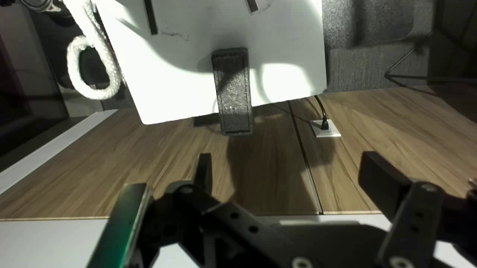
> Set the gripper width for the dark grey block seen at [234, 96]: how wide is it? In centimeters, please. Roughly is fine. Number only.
5
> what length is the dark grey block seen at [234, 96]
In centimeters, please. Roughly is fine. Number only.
13
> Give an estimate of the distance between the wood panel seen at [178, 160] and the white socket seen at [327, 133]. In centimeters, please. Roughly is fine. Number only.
52
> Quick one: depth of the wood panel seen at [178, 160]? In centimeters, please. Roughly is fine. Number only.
90
